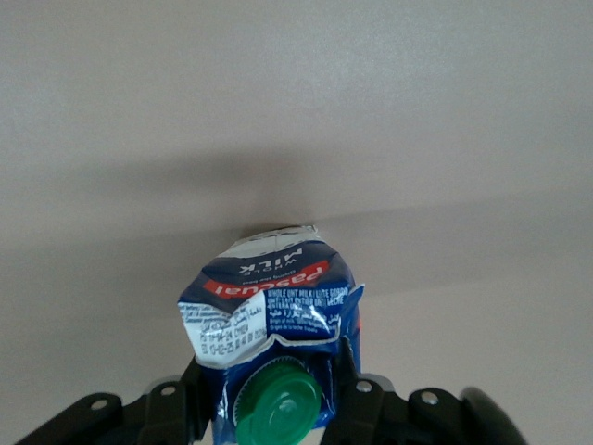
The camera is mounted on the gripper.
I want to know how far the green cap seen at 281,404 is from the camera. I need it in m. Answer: About 0.119 m.
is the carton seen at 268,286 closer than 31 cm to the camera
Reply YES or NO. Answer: YES.
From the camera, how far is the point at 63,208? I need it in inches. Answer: About 11.8 in.
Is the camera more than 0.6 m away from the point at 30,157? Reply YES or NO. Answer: NO.
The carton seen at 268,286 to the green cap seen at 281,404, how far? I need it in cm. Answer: About 4.0 cm.
